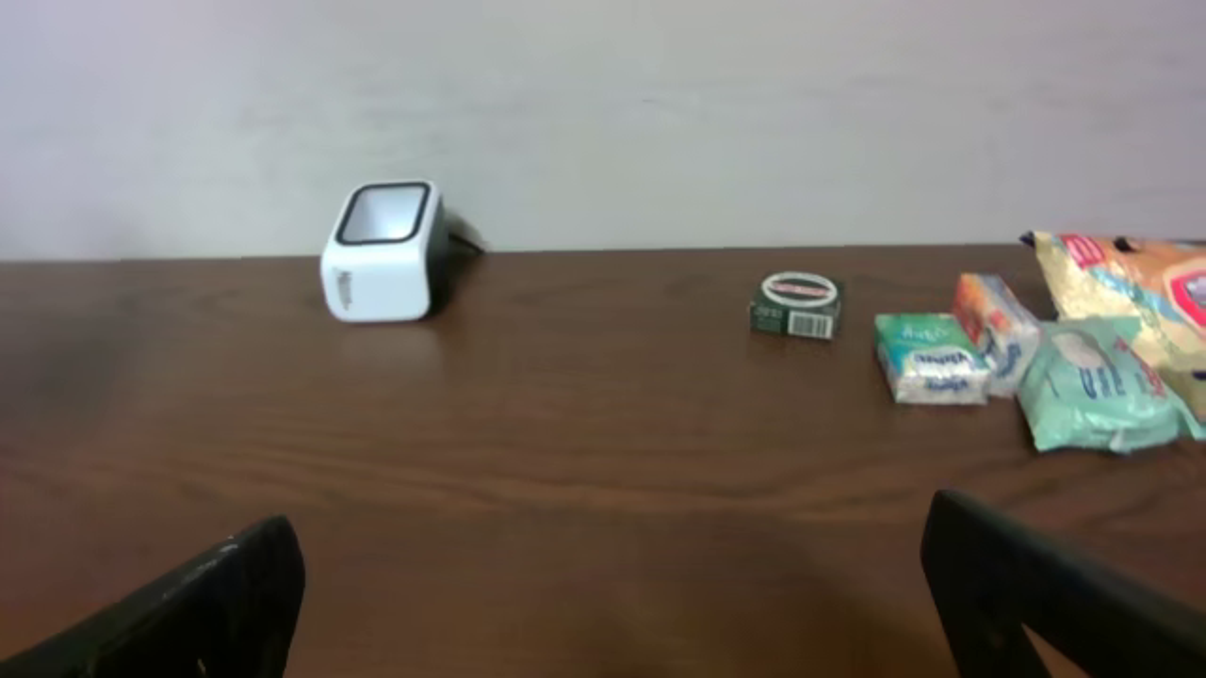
> Say how far the dark green box at (798, 298) is from the teal packet at (1099, 402). A rough figure will do.
Just about 188 millimetres.
> Is the breadth of the dark green box smaller than 25 millimetres?
nope
> Which would the camera see as farther away: the teal packet at (1099, 402) or the dark green box?
Farther: the dark green box
